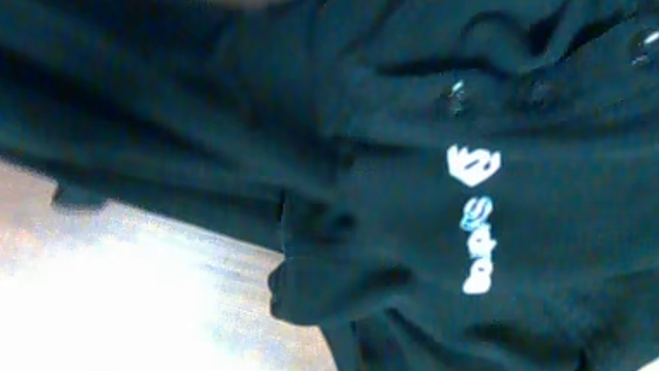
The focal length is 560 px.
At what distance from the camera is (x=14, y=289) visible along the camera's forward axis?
49.1 cm

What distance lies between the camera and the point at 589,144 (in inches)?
10.20

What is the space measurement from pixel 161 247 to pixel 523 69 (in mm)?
283

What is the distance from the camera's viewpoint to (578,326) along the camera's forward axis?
0.284 meters

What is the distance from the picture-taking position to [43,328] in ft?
1.563

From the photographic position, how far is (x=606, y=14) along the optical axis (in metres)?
0.265

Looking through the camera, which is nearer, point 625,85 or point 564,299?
point 625,85

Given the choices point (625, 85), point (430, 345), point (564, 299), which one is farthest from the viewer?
point (430, 345)

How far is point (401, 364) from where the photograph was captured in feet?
1.036

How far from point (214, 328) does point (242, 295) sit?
0.036m

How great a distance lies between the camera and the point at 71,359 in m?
0.463

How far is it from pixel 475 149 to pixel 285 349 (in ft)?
0.626

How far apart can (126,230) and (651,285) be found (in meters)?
0.353

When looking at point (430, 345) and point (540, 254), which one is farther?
point (430, 345)

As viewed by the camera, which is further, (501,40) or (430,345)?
(430,345)

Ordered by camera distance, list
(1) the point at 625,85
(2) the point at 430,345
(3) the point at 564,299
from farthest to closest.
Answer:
(2) the point at 430,345
(3) the point at 564,299
(1) the point at 625,85

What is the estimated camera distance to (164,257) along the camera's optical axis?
416 millimetres

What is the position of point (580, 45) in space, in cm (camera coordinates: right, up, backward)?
(11.7, 6.5, -26.4)

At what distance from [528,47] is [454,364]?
0.554 feet

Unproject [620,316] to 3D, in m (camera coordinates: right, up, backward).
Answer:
(0.145, -0.065, -0.278)

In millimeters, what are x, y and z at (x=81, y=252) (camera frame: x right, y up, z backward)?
(-203, -55, -452)

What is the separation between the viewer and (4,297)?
0.497m

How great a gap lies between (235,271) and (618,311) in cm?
23.8
